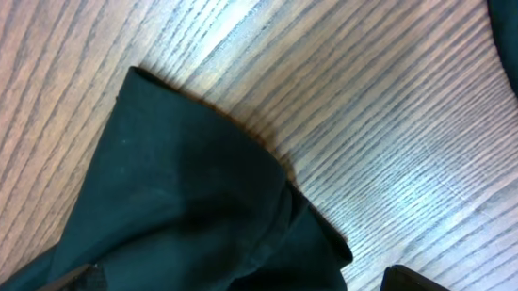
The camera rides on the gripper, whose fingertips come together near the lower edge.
required lateral move for the black fabric at [211, 243] = left
TCP approach distance the black fabric at [211, 243] = 8.0 cm
